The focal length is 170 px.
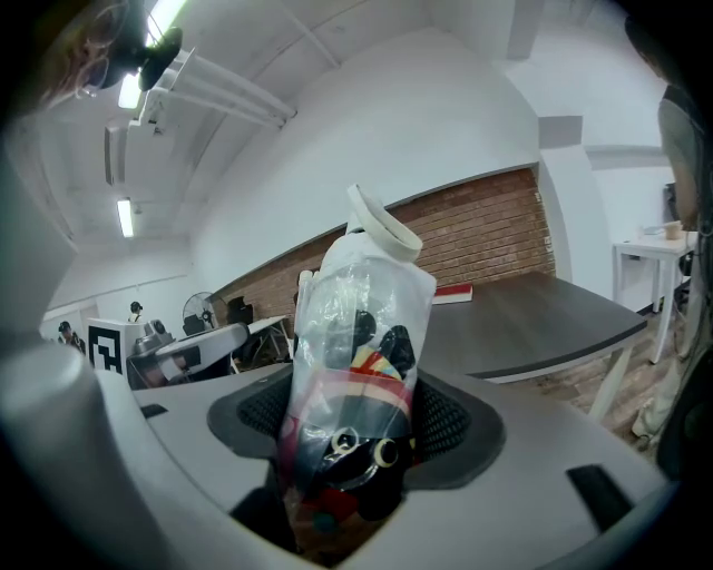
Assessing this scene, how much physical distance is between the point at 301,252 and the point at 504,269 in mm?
1797

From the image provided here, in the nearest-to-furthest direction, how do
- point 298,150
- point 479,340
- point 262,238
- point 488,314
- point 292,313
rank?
point 479,340
point 488,314
point 298,150
point 262,238
point 292,313

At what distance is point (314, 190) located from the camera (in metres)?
1.34

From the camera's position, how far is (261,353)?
74.30 inches

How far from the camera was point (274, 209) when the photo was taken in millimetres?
1595

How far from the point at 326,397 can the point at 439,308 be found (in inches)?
34.01

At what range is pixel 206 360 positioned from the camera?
12.2 centimetres

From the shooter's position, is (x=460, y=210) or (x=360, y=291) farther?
(x=460, y=210)

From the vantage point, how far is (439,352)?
47.8 cm

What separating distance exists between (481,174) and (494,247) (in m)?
0.49

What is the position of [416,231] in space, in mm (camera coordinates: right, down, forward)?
(448, -391, 1180)

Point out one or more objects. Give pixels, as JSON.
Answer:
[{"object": "table", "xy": [536, 324]}]

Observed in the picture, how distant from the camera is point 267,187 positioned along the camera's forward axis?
5.199ft

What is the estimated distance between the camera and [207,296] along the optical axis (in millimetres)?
3142

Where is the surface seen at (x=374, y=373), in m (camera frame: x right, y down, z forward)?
(0.008, 0.037, 0.064)

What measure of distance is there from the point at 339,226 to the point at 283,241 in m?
0.67

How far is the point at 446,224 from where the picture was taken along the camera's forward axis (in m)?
1.07
